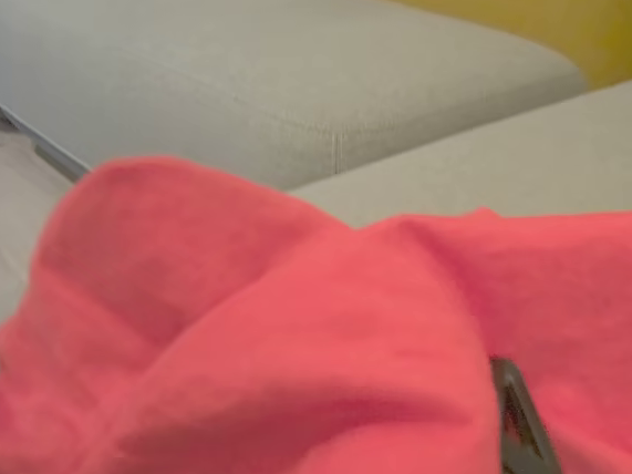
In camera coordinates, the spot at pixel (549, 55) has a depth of 75.8 cm.
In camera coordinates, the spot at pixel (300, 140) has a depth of 61.1 cm.
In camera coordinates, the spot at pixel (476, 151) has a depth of 46.2 cm.
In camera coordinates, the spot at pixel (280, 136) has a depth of 62.8 cm.
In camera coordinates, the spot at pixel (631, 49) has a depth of 90.0 cm.
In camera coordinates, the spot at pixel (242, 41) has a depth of 81.5 cm.
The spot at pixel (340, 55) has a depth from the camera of 74.6 cm.
